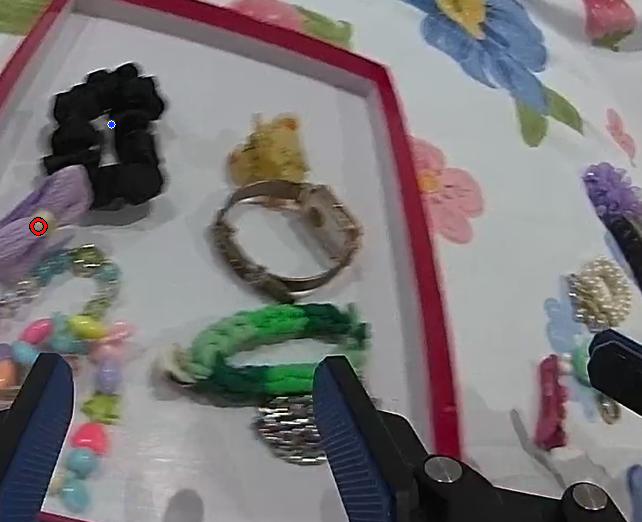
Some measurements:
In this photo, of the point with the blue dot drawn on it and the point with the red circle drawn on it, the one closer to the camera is the point with the red circle drawn on it.
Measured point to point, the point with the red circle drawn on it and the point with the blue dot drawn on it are 7.5 centimetres apart.
